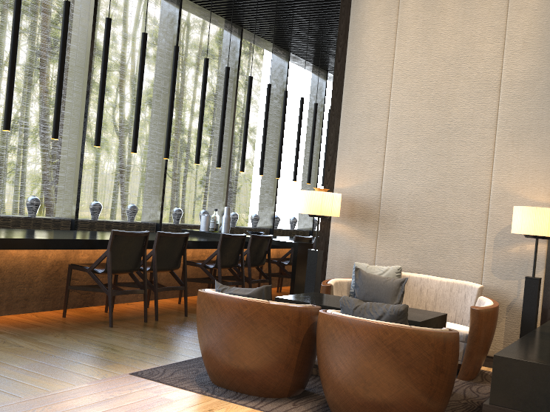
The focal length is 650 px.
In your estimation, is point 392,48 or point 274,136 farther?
point 274,136

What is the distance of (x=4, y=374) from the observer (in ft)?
12.7

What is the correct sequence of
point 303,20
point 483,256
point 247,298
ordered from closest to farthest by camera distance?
point 247,298
point 483,256
point 303,20

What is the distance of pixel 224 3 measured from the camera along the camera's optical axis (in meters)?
9.18

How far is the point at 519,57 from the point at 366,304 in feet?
9.79

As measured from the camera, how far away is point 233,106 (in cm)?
1035

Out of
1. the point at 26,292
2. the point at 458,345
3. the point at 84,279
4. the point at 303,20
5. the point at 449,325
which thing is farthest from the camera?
the point at 303,20

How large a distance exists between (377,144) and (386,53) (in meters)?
0.83

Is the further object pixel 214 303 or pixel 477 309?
pixel 477 309

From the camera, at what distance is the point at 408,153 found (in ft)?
19.0

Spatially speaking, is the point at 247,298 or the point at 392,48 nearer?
the point at 247,298

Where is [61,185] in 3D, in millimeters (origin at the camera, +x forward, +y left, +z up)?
(7644, 2478, 235)

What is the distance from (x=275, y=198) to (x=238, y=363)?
25.9ft

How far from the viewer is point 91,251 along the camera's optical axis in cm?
643

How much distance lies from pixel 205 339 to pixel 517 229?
2489mm

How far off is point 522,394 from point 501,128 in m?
2.87

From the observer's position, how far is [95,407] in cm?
342

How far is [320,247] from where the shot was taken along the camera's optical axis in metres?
6.16

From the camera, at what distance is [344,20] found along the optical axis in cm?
617

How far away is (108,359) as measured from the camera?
444 cm

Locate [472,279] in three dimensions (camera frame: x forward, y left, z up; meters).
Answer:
(5.43, -1.65, -0.61)

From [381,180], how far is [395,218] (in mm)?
377

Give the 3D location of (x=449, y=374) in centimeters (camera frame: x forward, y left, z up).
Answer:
(339, -91, -88)
